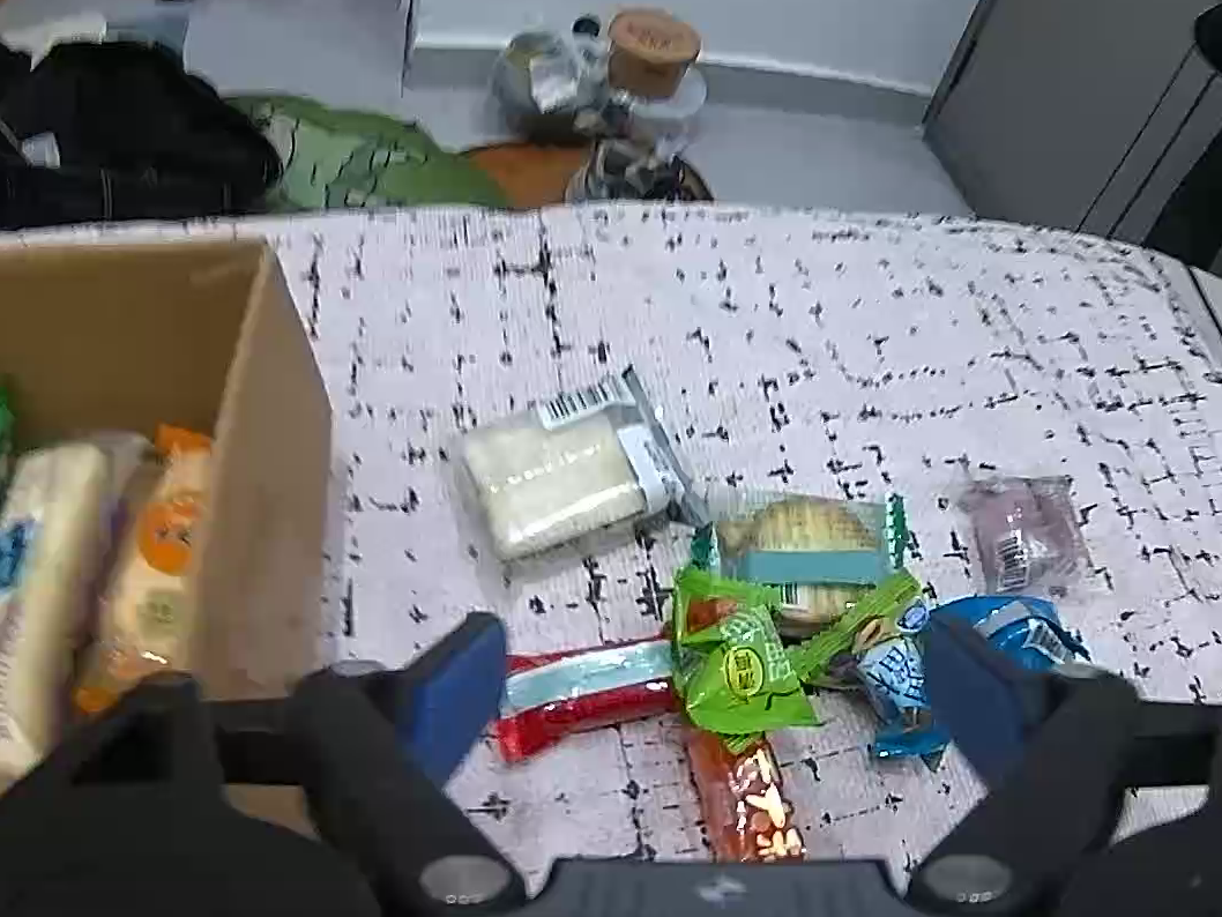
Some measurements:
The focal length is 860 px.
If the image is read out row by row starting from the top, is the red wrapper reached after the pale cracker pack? yes
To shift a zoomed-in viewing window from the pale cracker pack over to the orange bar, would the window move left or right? right
